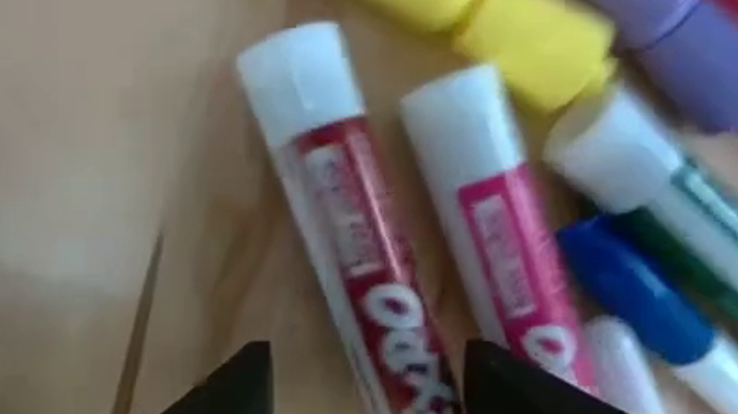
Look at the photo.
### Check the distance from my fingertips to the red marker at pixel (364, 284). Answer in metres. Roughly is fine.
~0.02 metres

